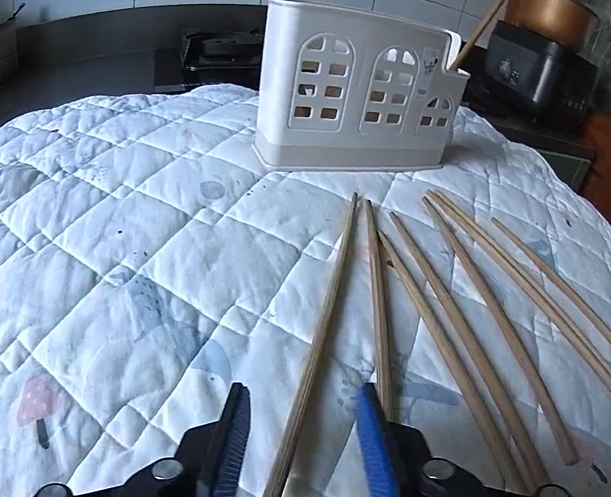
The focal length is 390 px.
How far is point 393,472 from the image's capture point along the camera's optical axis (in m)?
0.07

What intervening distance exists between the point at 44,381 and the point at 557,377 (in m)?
0.28

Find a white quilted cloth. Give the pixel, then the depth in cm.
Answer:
(77, 266), 21.0 cm

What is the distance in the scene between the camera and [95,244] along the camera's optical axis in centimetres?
22.8

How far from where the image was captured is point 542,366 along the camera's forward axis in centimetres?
19.8

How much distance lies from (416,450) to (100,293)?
0.600ft

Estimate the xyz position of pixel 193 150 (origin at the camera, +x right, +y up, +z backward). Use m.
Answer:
(-0.102, 0.092, -0.345)

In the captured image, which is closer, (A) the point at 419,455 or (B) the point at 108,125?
(A) the point at 419,455

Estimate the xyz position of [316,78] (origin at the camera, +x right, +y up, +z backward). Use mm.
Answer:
(8, 134, -289)

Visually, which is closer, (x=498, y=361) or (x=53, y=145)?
(x=498, y=361)

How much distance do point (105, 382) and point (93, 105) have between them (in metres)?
0.41

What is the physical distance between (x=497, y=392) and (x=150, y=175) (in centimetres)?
29.1

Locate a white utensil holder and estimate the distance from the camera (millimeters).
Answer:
(357, 88), 302 millimeters

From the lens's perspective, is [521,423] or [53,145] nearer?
[521,423]

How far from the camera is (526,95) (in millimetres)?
854

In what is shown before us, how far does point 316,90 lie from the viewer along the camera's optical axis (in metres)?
0.30

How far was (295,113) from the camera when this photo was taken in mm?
308

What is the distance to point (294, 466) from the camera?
139 mm

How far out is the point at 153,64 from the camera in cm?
71.6

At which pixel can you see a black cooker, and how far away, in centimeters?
[542, 69], 79.2 centimeters
